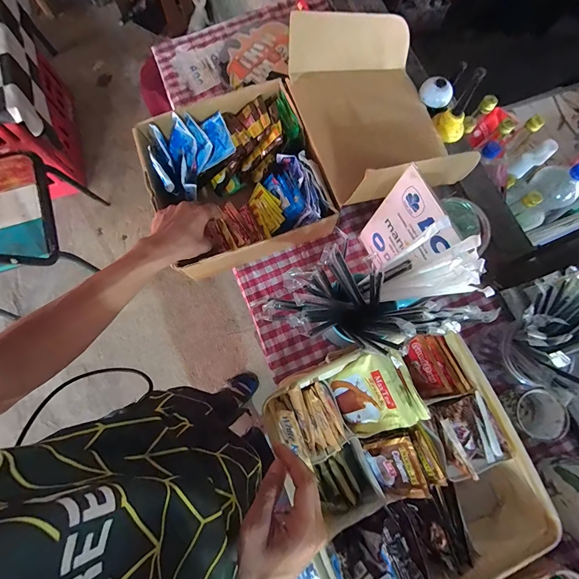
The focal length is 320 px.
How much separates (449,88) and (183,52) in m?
0.551

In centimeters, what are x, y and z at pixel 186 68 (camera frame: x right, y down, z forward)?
(-21.9, -46.7, 65.4)

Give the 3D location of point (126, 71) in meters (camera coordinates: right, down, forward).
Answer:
(-0.933, -1.245, 1.765)

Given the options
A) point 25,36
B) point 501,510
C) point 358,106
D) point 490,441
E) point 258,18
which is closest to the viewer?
point 490,441

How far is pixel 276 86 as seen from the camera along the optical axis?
535 millimetres

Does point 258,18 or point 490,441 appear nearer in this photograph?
point 490,441

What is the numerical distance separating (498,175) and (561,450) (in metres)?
0.472

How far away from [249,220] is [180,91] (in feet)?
1.135

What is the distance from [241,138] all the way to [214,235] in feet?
0.585

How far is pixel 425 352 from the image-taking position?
0.463 metres

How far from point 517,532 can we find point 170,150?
74.9 centimetres

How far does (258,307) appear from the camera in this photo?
54.5 cm

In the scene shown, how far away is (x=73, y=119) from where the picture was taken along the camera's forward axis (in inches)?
61.40

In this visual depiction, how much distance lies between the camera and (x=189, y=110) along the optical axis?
1.735ft

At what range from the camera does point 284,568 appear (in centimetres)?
27.5

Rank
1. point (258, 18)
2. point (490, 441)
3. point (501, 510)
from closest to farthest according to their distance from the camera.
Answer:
point (490, 441) → point (501, 510) → point (258, 18)

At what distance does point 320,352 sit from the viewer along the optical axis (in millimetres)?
526

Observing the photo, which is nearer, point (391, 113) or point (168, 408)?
point (168, 408)

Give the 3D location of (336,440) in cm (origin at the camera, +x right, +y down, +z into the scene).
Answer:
(6.1, 19.7, 42.0)

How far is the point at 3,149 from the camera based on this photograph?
115.2cm

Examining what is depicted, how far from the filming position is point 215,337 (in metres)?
1.392

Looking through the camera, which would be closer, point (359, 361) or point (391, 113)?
point (359, 361)

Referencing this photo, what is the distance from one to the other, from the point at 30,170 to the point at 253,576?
4.237 ft
